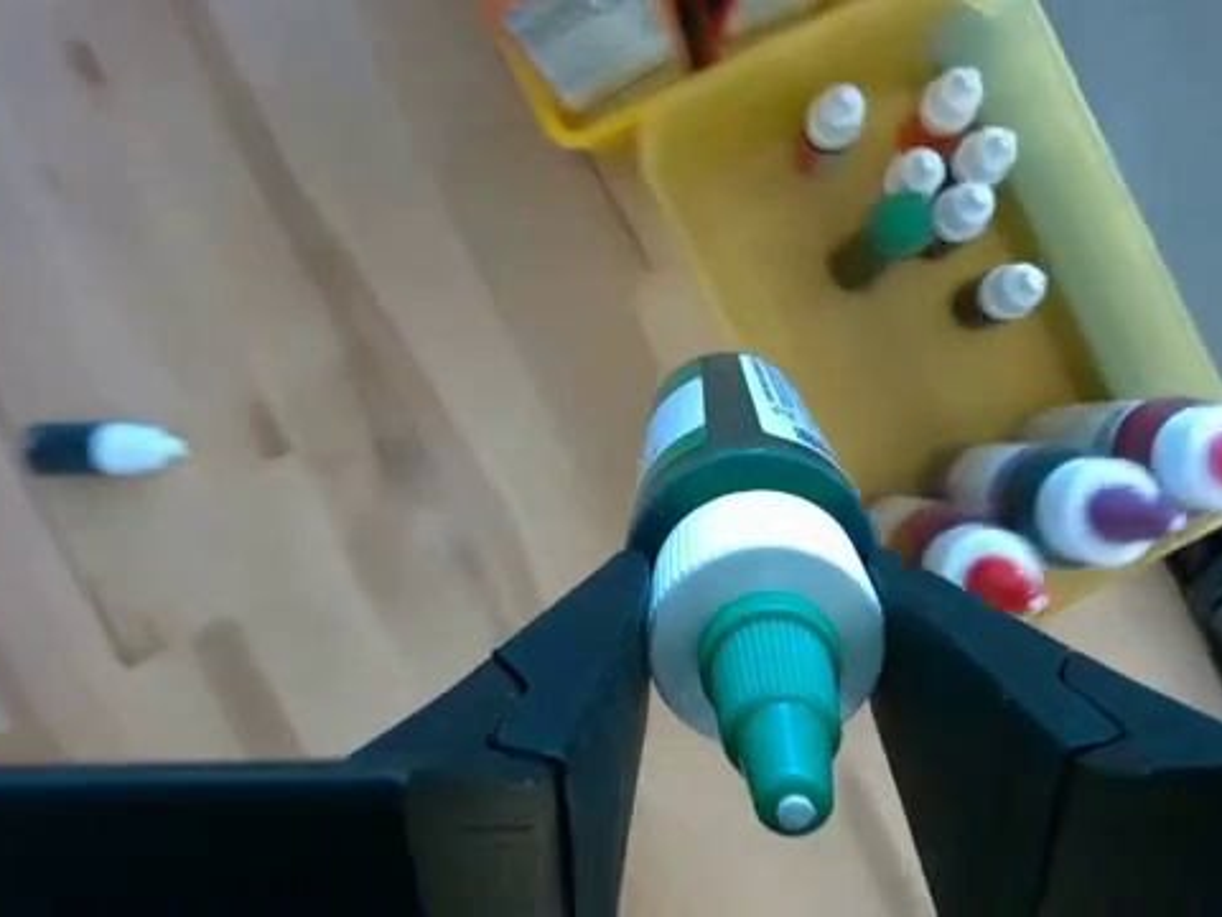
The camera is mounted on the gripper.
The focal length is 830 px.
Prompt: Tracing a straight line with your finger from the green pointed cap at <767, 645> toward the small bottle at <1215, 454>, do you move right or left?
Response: Right

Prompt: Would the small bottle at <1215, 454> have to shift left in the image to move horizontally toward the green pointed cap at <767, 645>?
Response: Yes

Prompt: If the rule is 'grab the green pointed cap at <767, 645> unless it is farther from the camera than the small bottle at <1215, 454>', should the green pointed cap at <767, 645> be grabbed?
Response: Yes

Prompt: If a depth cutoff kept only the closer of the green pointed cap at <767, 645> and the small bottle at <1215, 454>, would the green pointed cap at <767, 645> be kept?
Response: Yes

